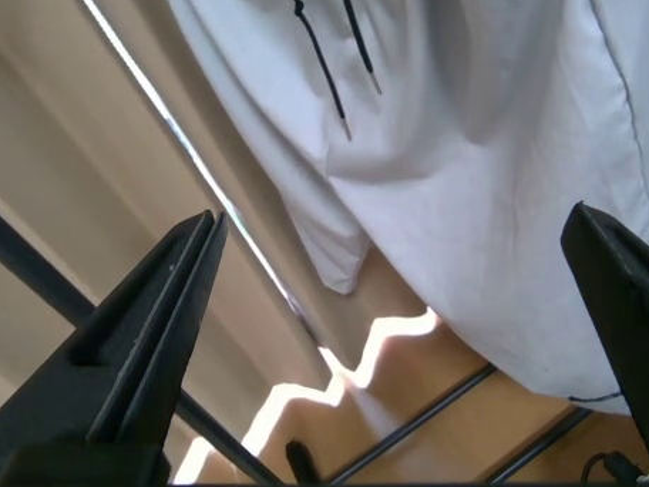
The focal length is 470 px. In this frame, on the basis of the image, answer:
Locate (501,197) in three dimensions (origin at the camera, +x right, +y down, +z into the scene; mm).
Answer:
(149, -39, 378)

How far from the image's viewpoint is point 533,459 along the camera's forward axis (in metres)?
0.70

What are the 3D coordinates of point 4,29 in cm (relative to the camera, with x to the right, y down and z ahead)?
(-29.8, -20.1, 45.4)

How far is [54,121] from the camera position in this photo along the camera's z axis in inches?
20.10

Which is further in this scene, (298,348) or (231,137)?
(298,348)

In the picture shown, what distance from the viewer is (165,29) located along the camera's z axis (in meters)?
0.51

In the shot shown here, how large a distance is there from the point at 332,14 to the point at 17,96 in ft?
1.11

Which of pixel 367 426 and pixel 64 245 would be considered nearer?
pixel 64 245

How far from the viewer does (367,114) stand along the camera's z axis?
1.323ft

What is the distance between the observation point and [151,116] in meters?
0.55

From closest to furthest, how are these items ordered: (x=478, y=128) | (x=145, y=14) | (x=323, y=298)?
1. (x=478, y=128)
2. (x=145, y=14)
3. (x=323, y=298)

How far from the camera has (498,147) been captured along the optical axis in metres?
0.36

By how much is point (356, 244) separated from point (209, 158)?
0.704 ft

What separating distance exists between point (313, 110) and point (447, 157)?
0.13 m

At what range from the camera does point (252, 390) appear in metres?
0.83

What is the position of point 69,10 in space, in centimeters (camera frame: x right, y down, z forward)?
(-24.6, -22.6, 46.4)

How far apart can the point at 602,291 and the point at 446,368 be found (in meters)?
0.78

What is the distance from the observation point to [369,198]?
1.494 ft

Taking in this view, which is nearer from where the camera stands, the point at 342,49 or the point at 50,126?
the point at 342,49

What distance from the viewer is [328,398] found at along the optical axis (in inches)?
35.18

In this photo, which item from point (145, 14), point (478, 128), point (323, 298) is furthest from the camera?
point (323, 298)

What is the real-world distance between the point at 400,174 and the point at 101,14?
0.34 metres

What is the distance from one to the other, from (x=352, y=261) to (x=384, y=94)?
0.28 meters
